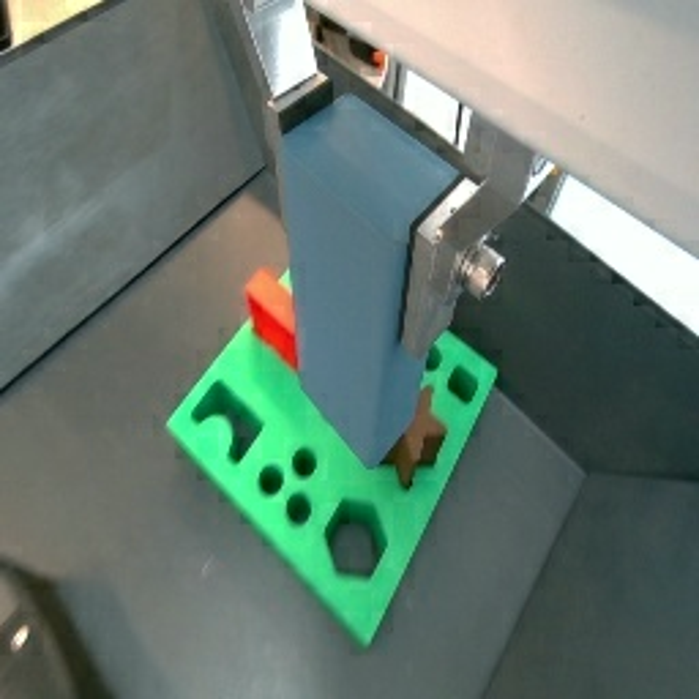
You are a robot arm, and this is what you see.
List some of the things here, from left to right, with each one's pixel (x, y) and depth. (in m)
- green shape sorter board: [249, 424]; 0.426 m
- red block: [268, 304]; 0.386 m
- brown star block: [419, 446]; 0.338 m

